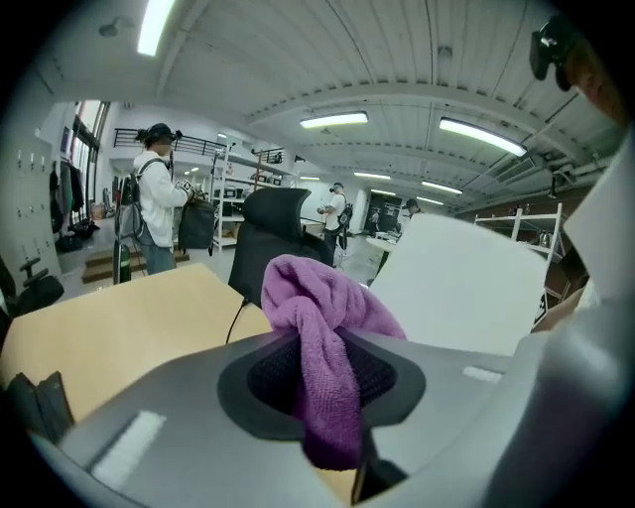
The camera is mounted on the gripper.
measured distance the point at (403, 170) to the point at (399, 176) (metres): 0.31
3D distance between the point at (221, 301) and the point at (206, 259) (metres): 2.24
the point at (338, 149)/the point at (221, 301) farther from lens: point at (338, 149)
